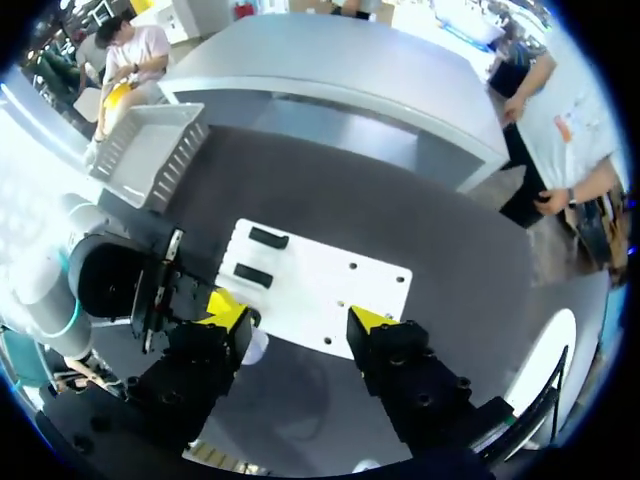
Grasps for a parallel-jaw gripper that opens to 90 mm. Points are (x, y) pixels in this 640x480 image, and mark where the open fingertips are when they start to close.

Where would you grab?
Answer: [[267, 253], [275, 229]]

